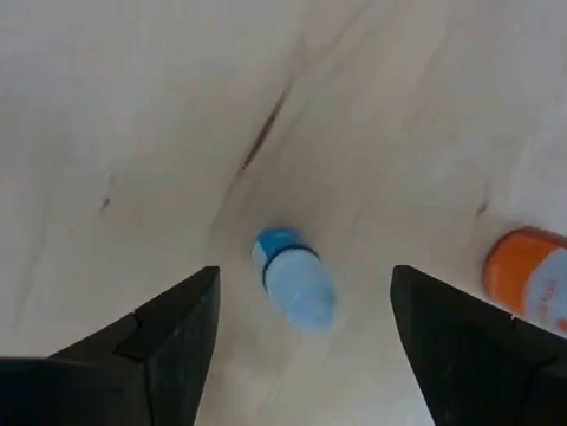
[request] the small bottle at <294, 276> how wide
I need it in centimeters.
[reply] That'd be about 1.8 cm.
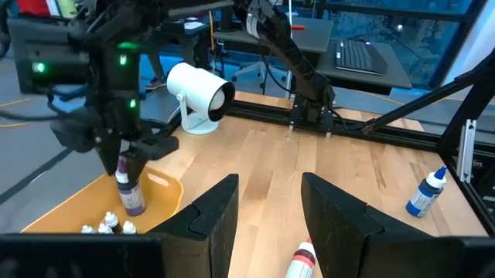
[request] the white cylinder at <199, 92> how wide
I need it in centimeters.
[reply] That'd be about 16.7 cm.
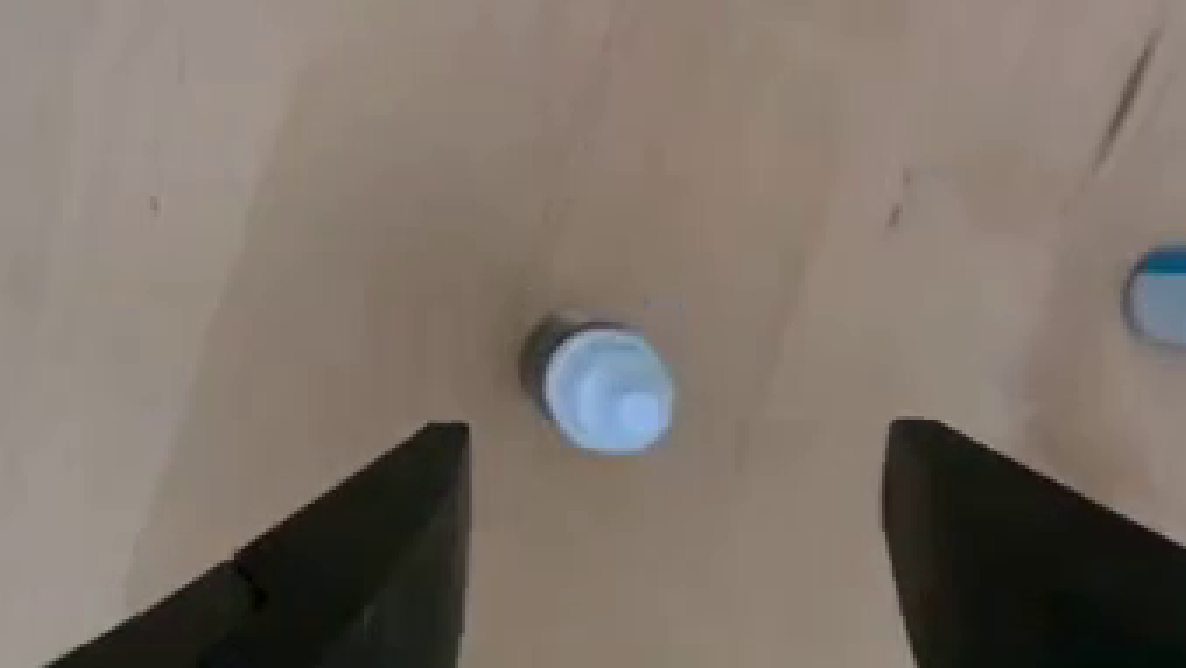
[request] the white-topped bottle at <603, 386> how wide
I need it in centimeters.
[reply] That'd be about 2.5 cm.
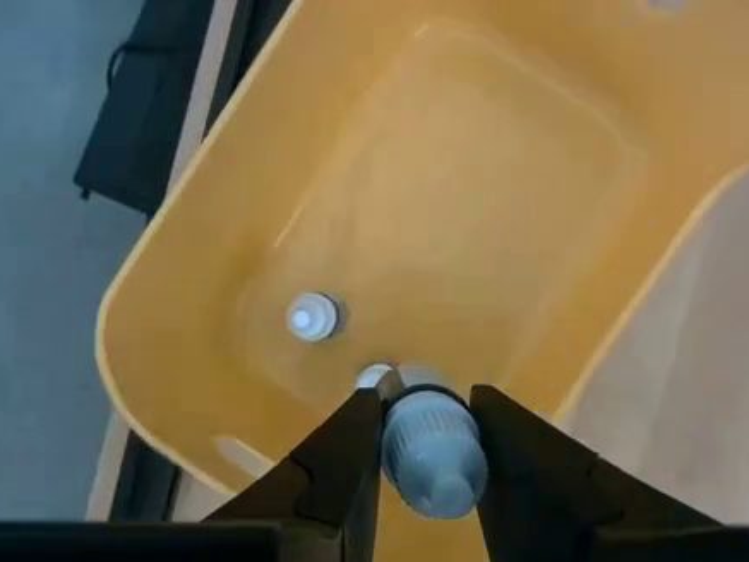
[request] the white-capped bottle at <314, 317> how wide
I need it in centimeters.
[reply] That'd be about 1.9 cm.
